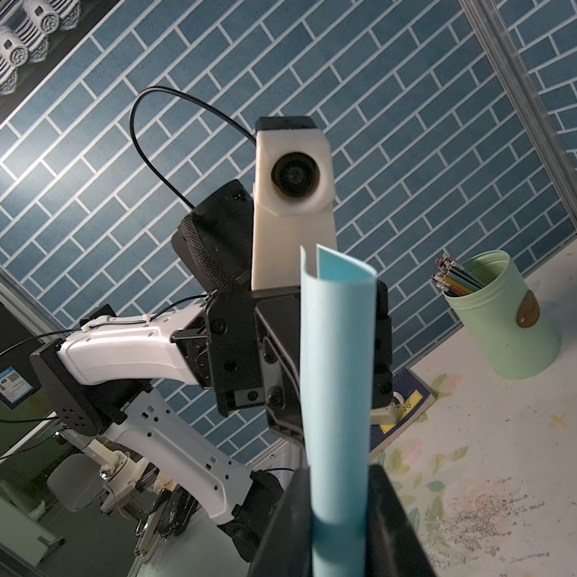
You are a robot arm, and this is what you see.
[request] Which sideways direction should the gripper take to stay clear of the pale green cup?
[reply] Left
[request] From the camera's view, does the pale green cup sit to the right or to the left of the pale blue paper at column 343, row 442?
[reply] Right
[request] If the robot picked up the pale green cup and set it down at the pale blue paper at column 343, row 442, would the object move farther from the camera or closer to the camera?
[reply] Closer
